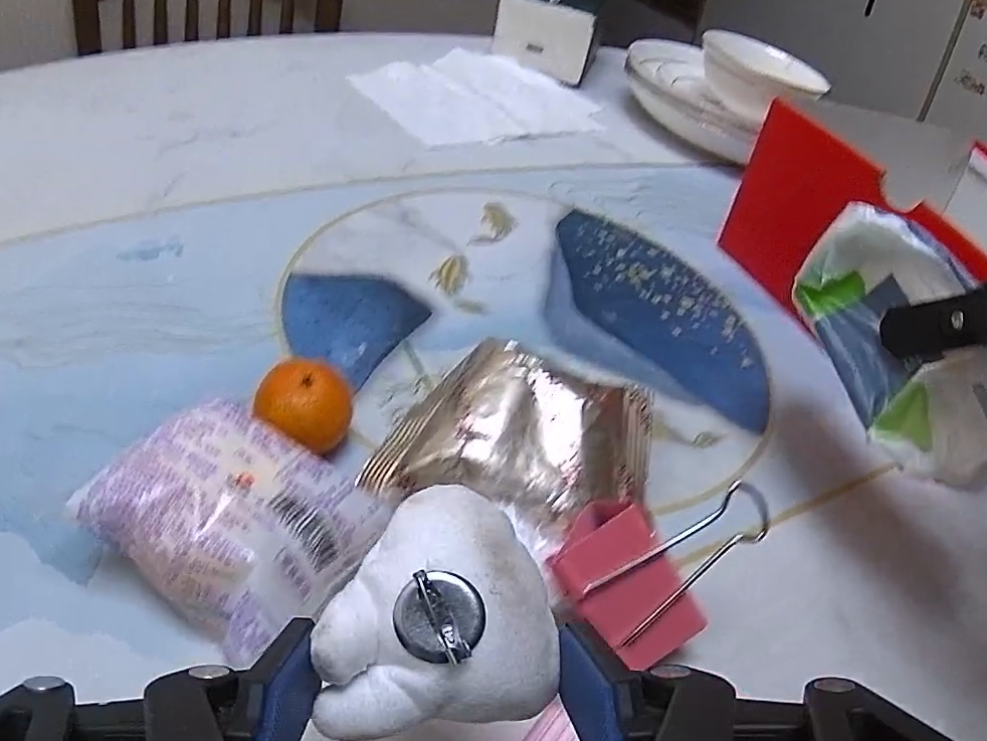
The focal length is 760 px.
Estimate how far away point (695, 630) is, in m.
0.232
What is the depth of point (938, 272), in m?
0.223
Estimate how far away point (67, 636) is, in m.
0.217
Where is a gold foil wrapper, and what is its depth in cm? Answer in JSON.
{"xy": [511, 427], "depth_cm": 26.4}
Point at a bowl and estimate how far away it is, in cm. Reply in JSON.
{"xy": [746, 73], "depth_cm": 49.9}
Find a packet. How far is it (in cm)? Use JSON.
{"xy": [243, 528], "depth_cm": 21.0}
